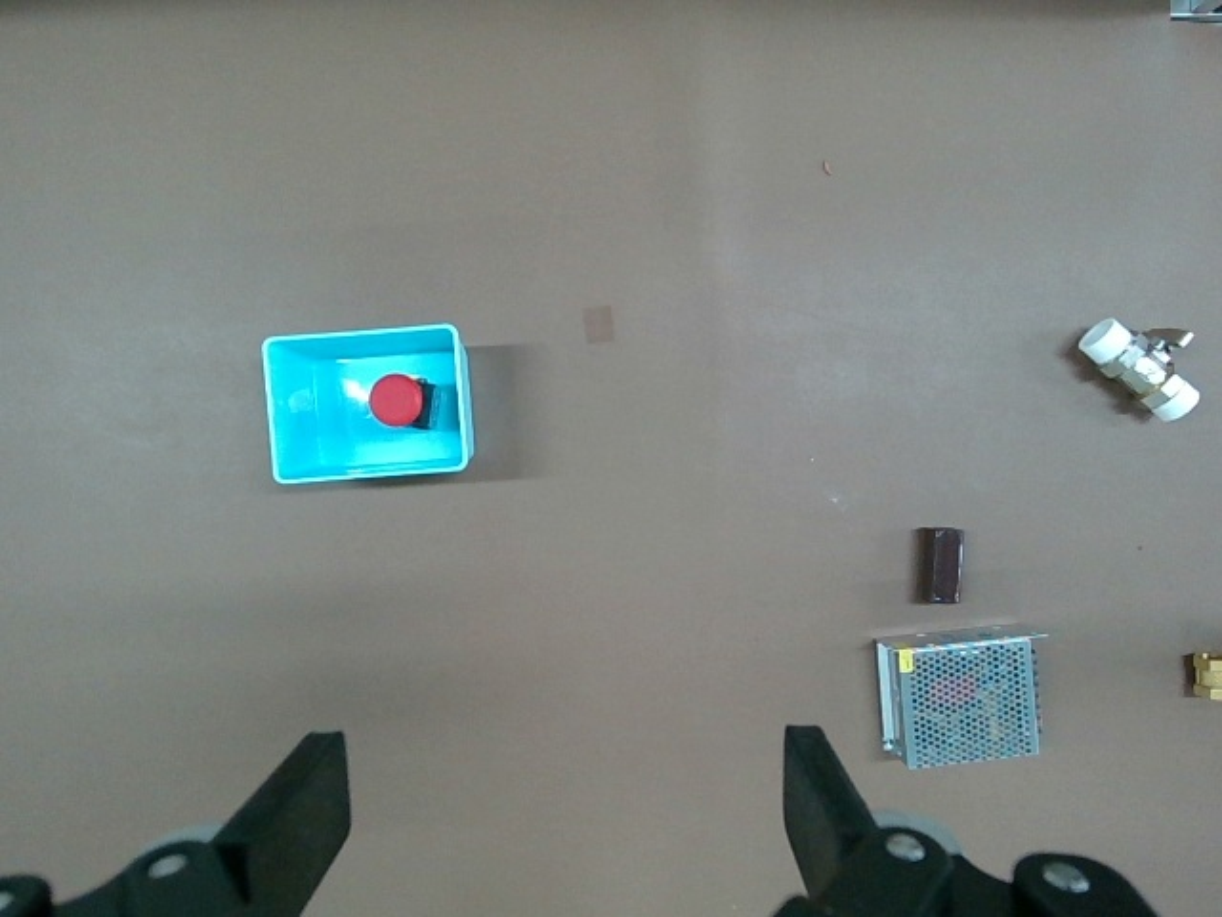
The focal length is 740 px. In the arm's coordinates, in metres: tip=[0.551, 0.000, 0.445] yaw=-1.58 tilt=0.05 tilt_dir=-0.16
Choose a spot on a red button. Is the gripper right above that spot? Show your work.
Red button: at (396, 396)
Going straight down, the gripper lands at: (601, 522)
Offset right in the picture ≈ -0.146 m
Offset up in the picture ≈ 0.103 m
Picture right, in the arm's axes = (cos(yaw), sin(yaw)) = (cos(-1.58), sin(-1.58)) = (-0.009, -1.000)
Picture up, in the arm's axes = (-sin(yaw), cos(yaw)) = (1.000, -0.009)
Move = offset right × picture right + offset up × picture up = -0.146 × (-0.009, -1.000) + 0.103 × (1.000, -0.009) = (0.104, 0.145) m
New position = tip + move = (0.551, 0.000) + (0.104, 0.145) = (0.655, 0.145) m
Length of the move = √(0.104² + 0.145²) = 0.178 m
Lined up (within 0.02 m)? 0.178 ≥ 0.02, so no
